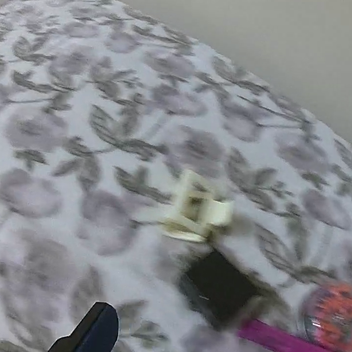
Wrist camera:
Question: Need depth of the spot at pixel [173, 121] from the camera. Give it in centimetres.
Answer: 32.8 cm

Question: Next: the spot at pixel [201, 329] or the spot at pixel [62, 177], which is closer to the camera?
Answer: the spot at pixel [201, 329]

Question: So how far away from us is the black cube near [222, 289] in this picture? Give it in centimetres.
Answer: 20.2 cm

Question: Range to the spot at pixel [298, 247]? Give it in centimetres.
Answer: 26.4 cm

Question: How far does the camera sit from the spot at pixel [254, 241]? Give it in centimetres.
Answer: 26.1 cm

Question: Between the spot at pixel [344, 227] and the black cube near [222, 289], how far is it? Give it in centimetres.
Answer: 17.9 cm

